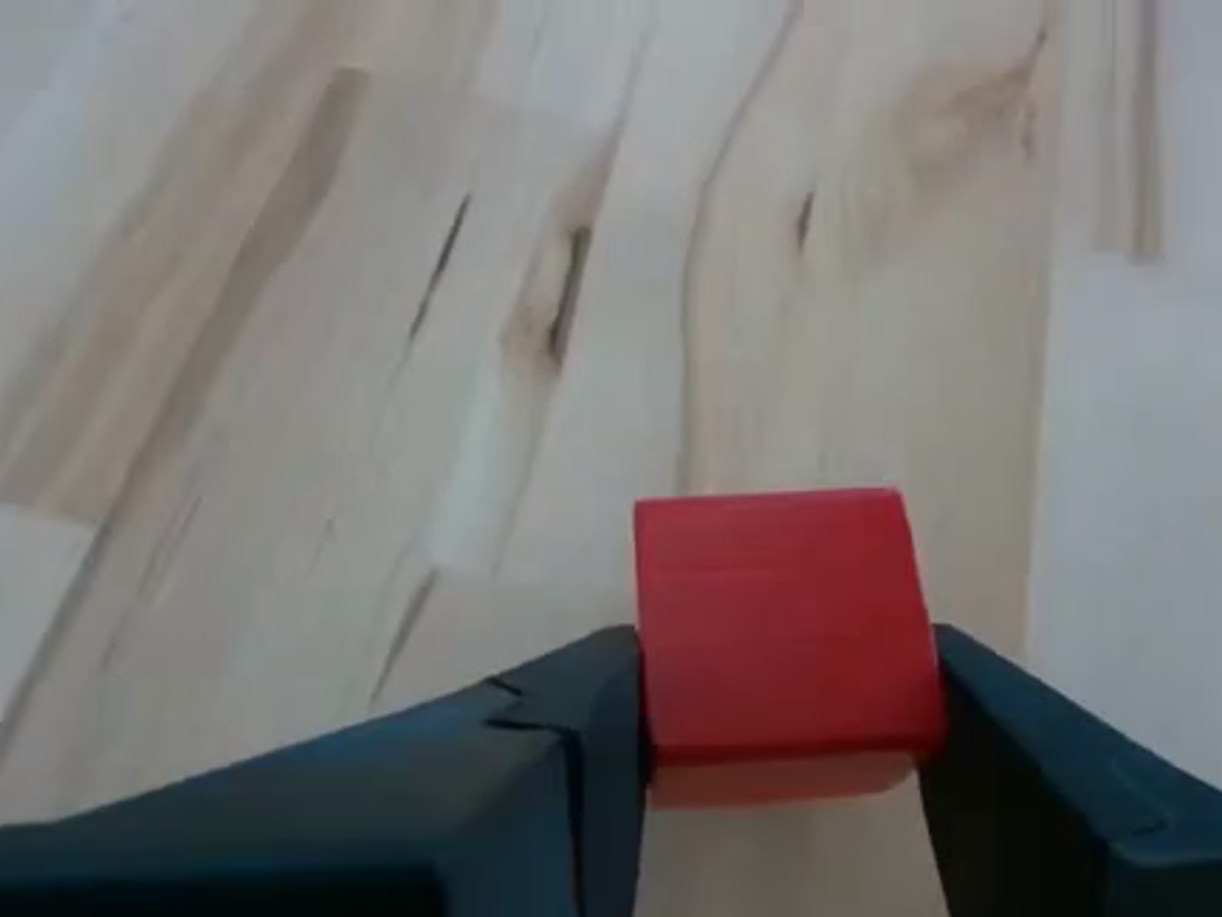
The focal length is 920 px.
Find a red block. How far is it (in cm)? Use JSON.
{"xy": [783, 622], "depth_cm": 9.6}
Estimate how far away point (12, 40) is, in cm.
15.7
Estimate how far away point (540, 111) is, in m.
0.16
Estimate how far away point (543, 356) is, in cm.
14.4
